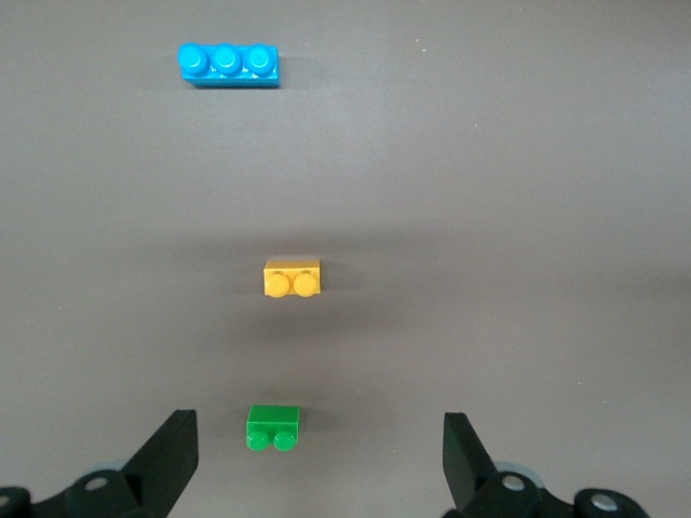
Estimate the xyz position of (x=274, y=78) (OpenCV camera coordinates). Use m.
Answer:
(-0.076, -0.190, 0.426)

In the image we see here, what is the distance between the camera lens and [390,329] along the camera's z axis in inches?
21.17

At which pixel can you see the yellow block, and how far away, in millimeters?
[293, 277], 468 millimeters

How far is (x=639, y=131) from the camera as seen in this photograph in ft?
1.656

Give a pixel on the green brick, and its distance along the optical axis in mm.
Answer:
[273,427], 510 mm

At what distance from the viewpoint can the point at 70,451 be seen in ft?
1.767

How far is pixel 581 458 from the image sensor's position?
618mm

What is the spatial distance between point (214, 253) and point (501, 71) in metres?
0.392

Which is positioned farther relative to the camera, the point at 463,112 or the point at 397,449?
the point at 397,449

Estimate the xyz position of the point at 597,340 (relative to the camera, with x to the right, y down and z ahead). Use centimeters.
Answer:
(34.1, 10.5, 56.9)

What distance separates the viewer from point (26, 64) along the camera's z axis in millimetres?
427

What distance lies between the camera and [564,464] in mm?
618

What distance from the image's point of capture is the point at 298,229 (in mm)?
496

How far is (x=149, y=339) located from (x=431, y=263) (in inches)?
14.17

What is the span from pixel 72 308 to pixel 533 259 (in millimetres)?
569

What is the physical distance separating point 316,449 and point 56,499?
502 millimetres

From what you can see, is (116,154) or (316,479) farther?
(316,479)

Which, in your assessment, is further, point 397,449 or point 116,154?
point 397,449

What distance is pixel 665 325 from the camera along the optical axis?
0.572 metres
